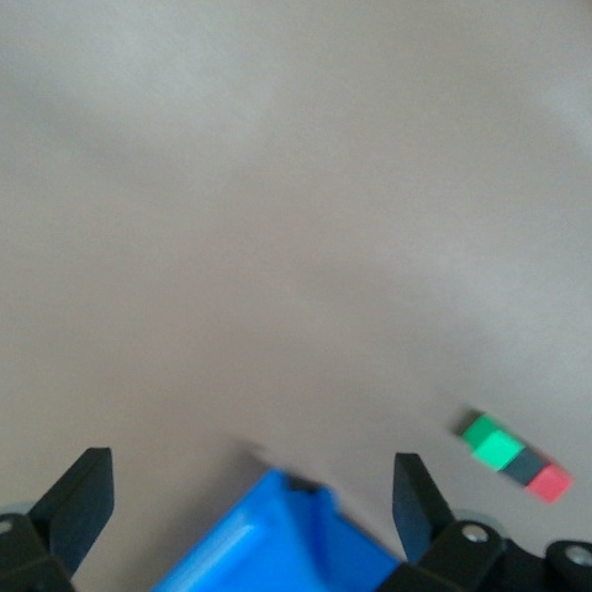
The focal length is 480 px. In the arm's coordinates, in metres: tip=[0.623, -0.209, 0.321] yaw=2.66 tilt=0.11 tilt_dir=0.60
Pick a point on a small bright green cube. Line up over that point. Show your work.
Small bright green cube: pixel (495, 447)
Spot straight below the gripper: (289, 306)
Error right in the image ≈ 0.198 m
Error up in the image ≈ -0.136 m
Image right, in the arm's axes = (cos(yaw), sin(yaw)) = (cos(2.66), sin(2.66)) = (-0.886, 0.463)
Image up, in the arm's axes = (-sin(yaw), cos(yaw)) = (-0.463, -0.886)
Move = error right × image right + error up × image up = 0.198 × (-0.886, 0.463) + (-0.136) × (-0.463, -0.886) = (-0.112, 0.212) m
Goal = tip + move = (0.623, -0.209) + (-0.112, 0.212) = (0.511, 0.003) m
Distance to move = √((-0.112)² + 0.212²) = 0.240 m
Lined up before the move (within 0.02 m)? 0.240 ≥ 0.02, so no
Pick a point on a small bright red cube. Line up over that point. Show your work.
Small bright red cube: pixel (553, 481)
Spot straight below the gripper: (289, 306)
Error right in the image ≈ 0.252 m
Error up in the image ≈ -0.167 m
Image right, in the arm's axes = (cos(yaw), sin(yaw)) = (cos(2.66), sin(2.66)) = (-0.886, 0.463)
Image up, in the arm's axes = (-sin(yaw), cos(yaw)) = (-0.463, -0.886)
Move = error right × image right + error up × image up = 0.252 × (-0.886, 0.463) + (-0.167) × (-0.463, -0.886) = (-0.146, 0.265) m
Goal = tip + move = (0.623, -0.209) + (-0.146, 0.265) = (0.477, 0.056) m
Distance to move = √((-0.146)² + 0.265²) = 0.303 m
Lined up before the move (within 0.02 m)? 0.303 ≥ 0.02, so no
